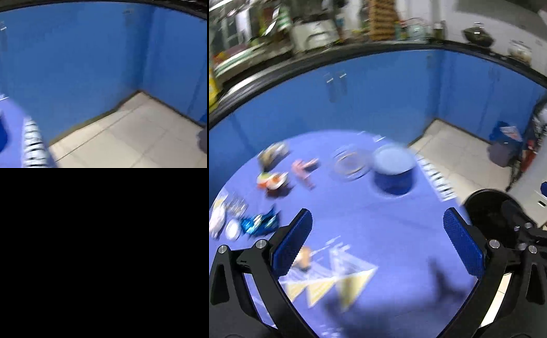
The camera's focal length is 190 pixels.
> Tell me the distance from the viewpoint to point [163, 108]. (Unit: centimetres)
Approx. 145 centimeters.
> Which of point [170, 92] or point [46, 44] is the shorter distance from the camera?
Point [46, 44].
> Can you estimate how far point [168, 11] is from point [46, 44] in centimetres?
Approx. 88 centimeters.
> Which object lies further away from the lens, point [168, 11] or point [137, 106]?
Point [137, 106].
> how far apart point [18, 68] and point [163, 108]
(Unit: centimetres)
Approx. 113 centimeters.
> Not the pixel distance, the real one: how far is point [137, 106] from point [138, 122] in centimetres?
Approx. 19 centimeters.
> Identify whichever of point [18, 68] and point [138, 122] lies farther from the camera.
Point [138, 122].
